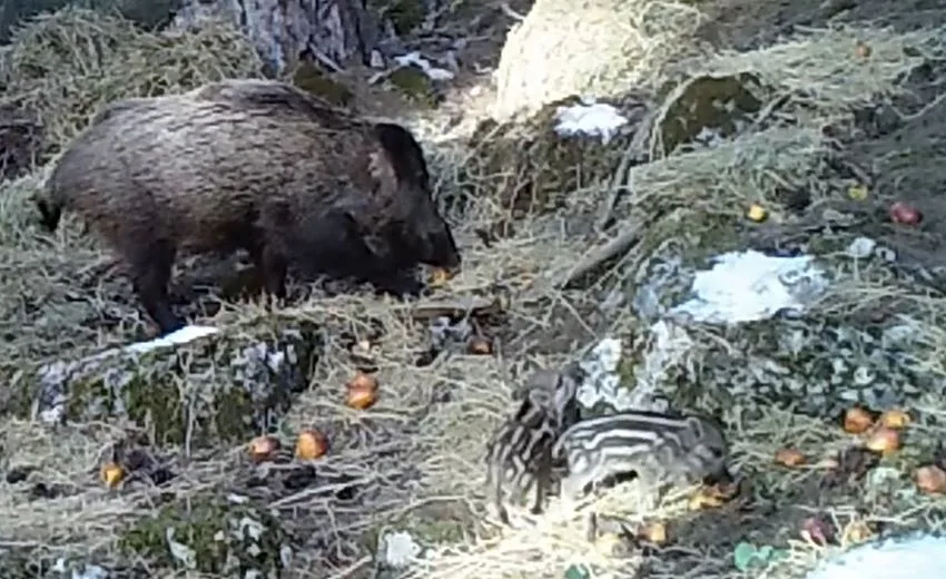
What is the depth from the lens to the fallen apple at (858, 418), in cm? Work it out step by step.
Opposite edges: (842, 421), (874, 421)
Actual size across the view ≈ 7.6 cm
Size in pixels = 874 - 842 = 32 px
Focal length ≈ 1880 px
Depth = focal length * actual size / size in pixels = 1880 * 7.6 / 32 = 446.5 cm
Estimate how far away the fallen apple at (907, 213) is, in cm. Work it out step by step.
Opposite edges: (888, 211), (922, 218)
Actual size across the view ≈ 9.9 cm
Size in pixels = sqrt((922 - 888)^2 + (218 - 211)^2) = 35 px
Depth = focal length * actual size / size in pixels = 1880 * 9.9 / 35 = 531.8 cm
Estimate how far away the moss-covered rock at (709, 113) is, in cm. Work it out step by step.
Opposite edges: (657, 123), (761, 86)
Actual size across the view ≈ 37.5 cm
Size in pixels = sqrt((761 - 657)^2 + (123 - 86)^2) = 110 px
Depth = focal length * actual size / size in pixels = 1880 * 37.5 / 110 = 640.9 cm
